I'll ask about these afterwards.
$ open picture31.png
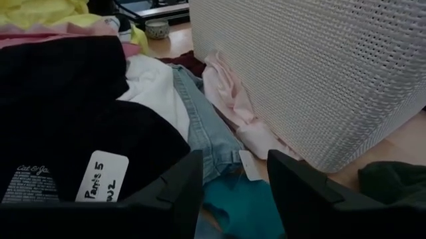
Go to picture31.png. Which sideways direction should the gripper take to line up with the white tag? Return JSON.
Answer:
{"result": "left"}
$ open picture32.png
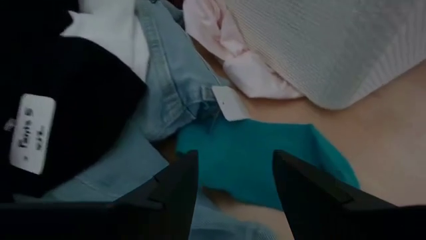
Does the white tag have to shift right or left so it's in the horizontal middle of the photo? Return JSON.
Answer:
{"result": "right"}
